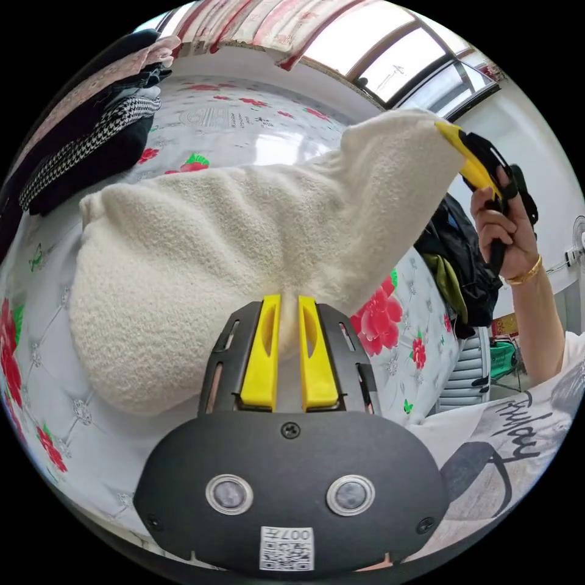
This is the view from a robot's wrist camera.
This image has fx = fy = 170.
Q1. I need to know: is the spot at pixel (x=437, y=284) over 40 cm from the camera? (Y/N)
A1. Y.

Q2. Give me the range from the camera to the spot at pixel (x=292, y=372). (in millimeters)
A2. 208

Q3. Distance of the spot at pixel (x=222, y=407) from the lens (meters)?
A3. 0.056

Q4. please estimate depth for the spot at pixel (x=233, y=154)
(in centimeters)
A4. 31.2

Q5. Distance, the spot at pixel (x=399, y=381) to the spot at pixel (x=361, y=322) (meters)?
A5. 0.171

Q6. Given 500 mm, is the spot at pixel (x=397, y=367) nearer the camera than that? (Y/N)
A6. Y.

